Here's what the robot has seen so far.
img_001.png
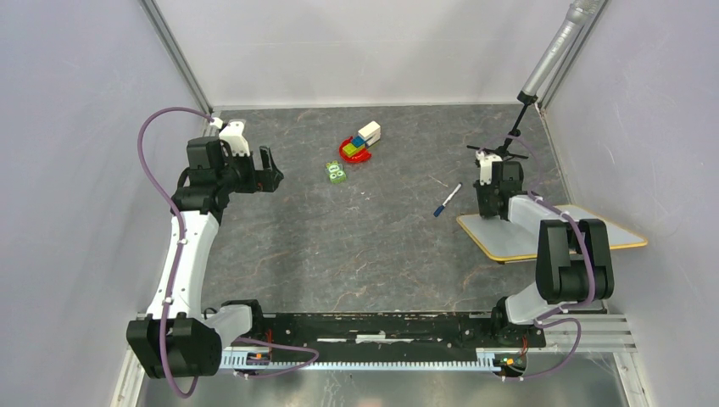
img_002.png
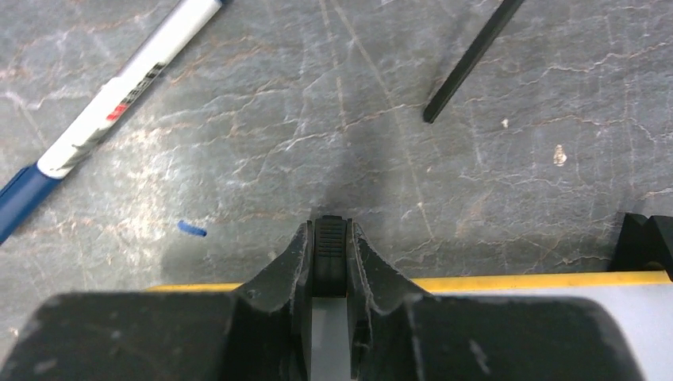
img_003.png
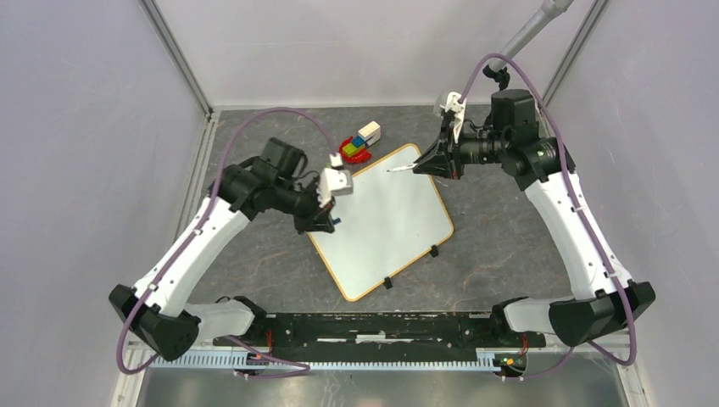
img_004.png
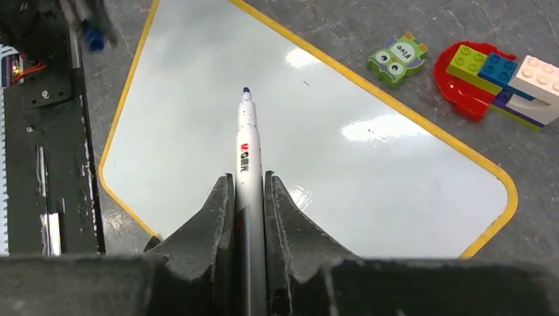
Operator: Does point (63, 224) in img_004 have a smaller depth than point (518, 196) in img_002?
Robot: No
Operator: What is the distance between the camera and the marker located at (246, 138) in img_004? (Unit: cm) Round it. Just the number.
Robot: 16
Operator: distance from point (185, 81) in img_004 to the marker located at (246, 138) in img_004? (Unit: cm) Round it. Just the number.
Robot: 24
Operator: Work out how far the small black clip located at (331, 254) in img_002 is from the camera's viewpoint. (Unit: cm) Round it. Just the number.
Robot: 13
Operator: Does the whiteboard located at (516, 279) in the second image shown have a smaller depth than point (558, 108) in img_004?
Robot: Yes
